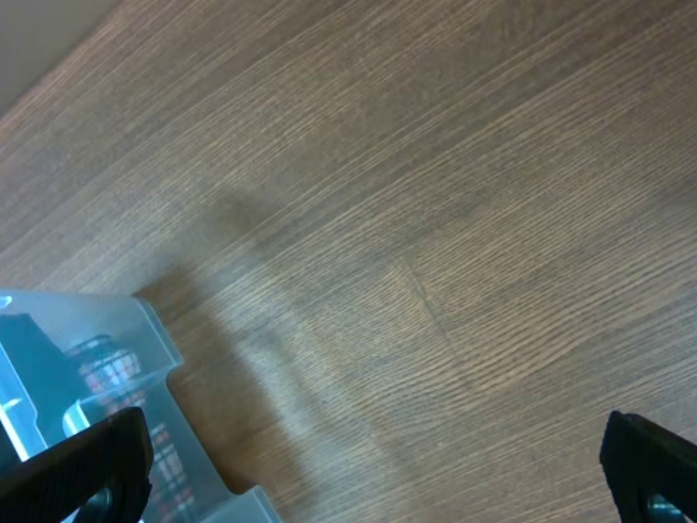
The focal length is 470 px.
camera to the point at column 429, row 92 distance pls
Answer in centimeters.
Roughly 29.4 cm.
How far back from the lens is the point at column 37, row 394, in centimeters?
Roughly 23.9 cm.
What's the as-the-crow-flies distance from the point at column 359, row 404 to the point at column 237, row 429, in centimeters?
Roughly 9.3 cm.
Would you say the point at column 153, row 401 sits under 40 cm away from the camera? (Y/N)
Y.
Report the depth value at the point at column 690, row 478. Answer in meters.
Roughly 0.066 m.
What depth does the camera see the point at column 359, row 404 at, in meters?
Roughly 0.308 m.
